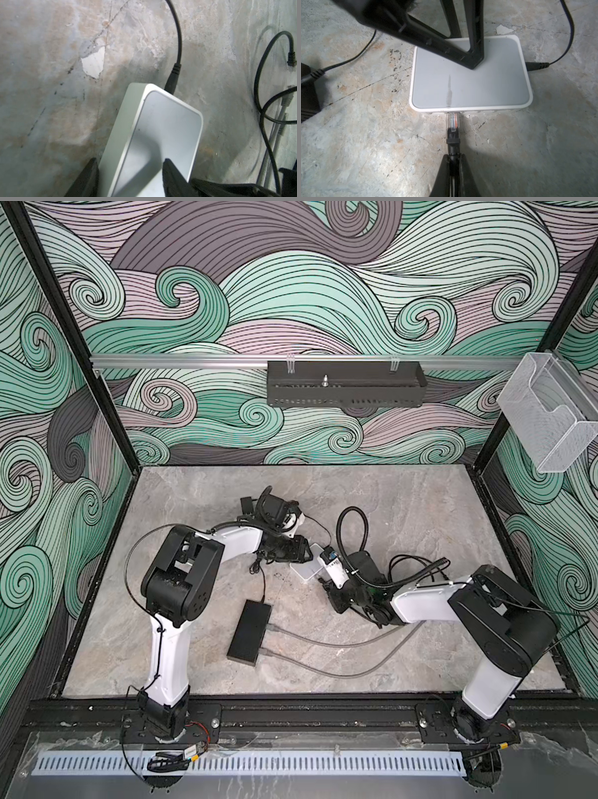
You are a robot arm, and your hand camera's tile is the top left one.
up-down alignment to the switch at (161, 124), tool frame: Up 2.1 cm.
forward gap from the gripper tips along the gripper's pointing direction to the switch at (161, 124): 1.3 cm.
the switch at (161, 124) sideways distance from gripper: Right 2.2 cm.
